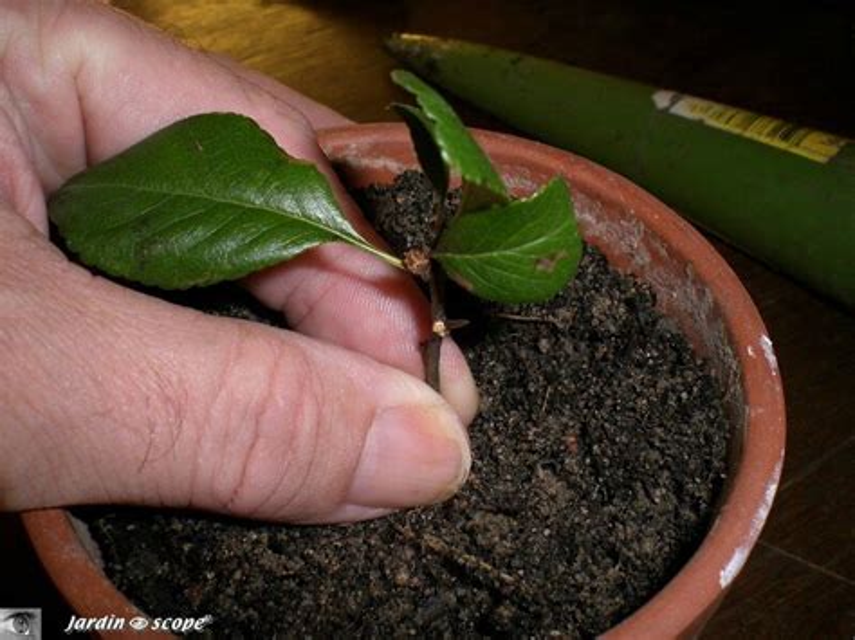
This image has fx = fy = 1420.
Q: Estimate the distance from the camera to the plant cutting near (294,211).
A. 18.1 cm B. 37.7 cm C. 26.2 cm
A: A
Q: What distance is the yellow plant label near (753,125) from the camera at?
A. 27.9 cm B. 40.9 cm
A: A
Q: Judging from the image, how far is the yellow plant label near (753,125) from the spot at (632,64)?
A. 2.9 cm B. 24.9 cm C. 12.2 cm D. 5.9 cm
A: D
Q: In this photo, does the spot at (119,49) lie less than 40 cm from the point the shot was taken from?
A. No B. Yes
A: B
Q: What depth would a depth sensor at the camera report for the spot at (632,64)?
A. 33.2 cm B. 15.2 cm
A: A
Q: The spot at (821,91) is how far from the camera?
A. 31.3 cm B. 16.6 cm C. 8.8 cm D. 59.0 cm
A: A
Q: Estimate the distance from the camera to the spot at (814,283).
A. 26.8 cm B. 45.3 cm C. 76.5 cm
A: A
